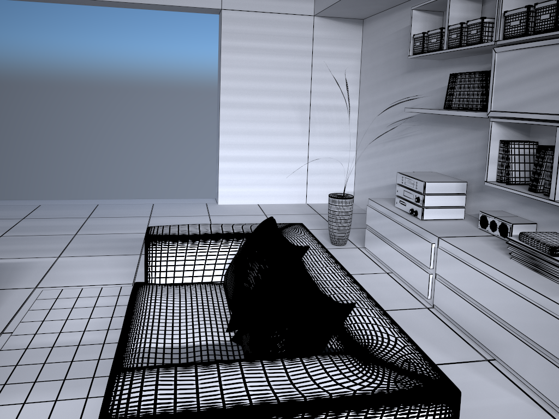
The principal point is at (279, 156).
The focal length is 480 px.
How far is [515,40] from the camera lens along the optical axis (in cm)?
268

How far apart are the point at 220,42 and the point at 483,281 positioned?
13.1ft

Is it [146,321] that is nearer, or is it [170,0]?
[146,321]

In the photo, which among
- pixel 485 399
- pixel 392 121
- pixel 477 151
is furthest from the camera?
pixel 392 121

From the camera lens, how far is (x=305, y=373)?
4.14ft

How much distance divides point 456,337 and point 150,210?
3.53m

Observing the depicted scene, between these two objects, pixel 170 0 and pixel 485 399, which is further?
pixel 170 0

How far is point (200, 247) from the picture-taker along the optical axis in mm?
2480

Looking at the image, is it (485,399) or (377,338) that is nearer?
(377,338)

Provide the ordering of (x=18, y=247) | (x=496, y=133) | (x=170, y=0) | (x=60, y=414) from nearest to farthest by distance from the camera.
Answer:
(x=60, y=414) → (x=496, y=133) → (x=18, y=247) → (x=170, y=0)

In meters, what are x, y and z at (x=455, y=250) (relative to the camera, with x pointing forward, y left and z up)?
(2.76, -1.01, -0.54)

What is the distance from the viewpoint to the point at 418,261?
10.3 feet

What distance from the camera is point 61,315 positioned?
8.90 feet

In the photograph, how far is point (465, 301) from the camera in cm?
263

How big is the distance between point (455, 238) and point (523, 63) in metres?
1.09

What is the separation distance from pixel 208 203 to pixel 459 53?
132 inches

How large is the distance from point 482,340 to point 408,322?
17.1 inches

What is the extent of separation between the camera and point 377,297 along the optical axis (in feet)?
10.3

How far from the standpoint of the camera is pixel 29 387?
205cm

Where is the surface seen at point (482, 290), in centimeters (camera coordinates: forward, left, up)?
(248, -105, -69)

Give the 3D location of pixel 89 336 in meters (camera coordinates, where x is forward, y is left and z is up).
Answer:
(2.49, 0.98, -0.94)

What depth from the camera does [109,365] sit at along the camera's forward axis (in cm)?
223

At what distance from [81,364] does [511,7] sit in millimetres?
2986
